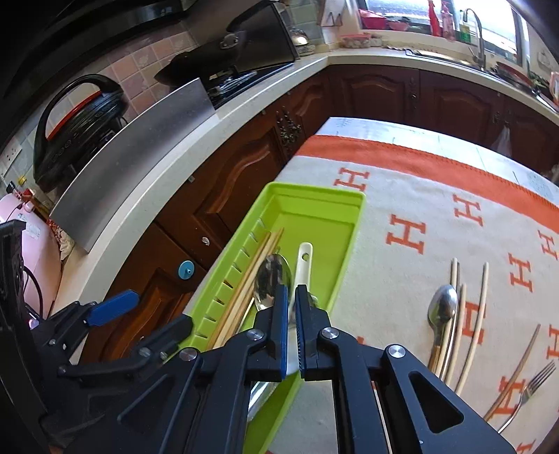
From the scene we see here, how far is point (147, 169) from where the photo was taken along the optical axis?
0.910ft

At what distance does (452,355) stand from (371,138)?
14.46 inches

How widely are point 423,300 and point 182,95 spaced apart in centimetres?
46.4

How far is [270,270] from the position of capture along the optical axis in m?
0.20

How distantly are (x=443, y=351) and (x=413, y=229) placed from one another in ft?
0.46

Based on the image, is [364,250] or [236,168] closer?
[364,250]

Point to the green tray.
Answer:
[349, 244]

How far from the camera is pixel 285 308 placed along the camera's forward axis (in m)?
0.10

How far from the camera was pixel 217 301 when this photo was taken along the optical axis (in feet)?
0.67

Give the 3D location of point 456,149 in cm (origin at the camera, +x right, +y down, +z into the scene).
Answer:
(31.5, -17.0, 28.4)

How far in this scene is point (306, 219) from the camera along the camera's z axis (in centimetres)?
26.4

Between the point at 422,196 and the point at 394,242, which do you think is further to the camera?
the point at 422,196

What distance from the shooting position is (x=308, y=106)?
59.8cm

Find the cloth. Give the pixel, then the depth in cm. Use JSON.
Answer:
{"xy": [419, 196], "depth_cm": 24.3}

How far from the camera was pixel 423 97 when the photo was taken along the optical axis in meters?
0.55

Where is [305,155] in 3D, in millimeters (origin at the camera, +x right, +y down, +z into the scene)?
(28, -145, 350)

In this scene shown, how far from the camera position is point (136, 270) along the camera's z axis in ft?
0.89

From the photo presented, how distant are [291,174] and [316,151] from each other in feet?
0.23
